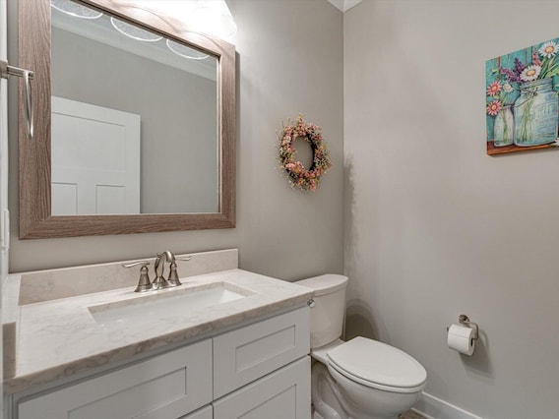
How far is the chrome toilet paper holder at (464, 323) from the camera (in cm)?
158.5
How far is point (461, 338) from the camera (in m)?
1.525
